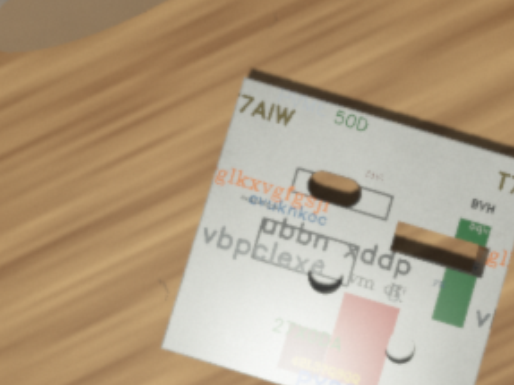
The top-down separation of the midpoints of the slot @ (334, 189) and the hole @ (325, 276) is 24 millimeters.
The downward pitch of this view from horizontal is 86 deg.
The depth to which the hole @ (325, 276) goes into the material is 10 millimeters.
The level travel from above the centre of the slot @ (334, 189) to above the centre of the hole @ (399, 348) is 47 millimeters.
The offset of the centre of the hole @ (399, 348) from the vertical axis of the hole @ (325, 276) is 28 millimeters.
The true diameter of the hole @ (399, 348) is 8 millimeters.
